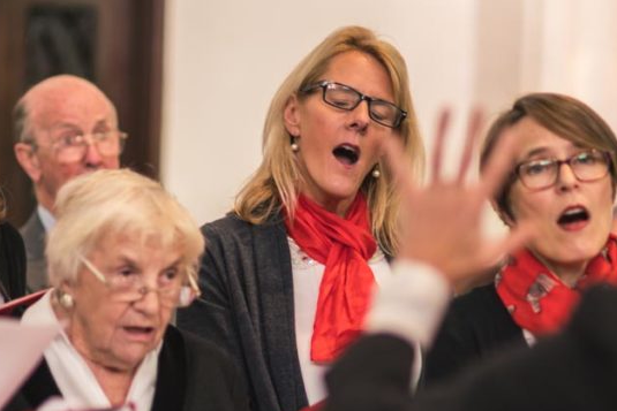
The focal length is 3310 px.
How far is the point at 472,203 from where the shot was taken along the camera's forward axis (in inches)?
151

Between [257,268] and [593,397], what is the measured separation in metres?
3.49

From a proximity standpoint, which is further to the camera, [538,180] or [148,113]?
[148,113]

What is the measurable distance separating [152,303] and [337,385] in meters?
1.97

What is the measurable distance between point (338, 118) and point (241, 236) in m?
0.36

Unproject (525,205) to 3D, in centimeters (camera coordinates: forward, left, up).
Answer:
(650, -43, 0)

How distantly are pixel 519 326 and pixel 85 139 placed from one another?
2.94 metres

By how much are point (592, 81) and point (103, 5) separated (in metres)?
2.39

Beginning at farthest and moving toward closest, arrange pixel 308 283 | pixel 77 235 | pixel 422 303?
1. pixel 308 283
2. pixel 77 235
3. pixel 422 303

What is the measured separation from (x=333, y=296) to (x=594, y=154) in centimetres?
68

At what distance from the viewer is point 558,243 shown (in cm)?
644

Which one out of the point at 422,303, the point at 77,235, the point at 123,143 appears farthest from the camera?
the point at 123,143

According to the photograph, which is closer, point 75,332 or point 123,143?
point 75,332

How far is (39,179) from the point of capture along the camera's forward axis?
357 inches

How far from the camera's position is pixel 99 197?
5.74 metres

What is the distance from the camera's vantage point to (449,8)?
1418 centimetres

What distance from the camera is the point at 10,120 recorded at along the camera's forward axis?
1245 cm

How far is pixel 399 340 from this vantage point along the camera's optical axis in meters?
3.76

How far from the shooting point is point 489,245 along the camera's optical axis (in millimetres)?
3940

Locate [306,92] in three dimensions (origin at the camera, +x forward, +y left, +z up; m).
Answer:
(7.20, 0.01, 0.25)

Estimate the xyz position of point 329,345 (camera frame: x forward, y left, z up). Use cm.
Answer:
(668, -4, -28)

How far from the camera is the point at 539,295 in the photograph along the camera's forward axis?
6274mm

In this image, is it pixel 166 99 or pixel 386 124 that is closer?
pixel 386 124
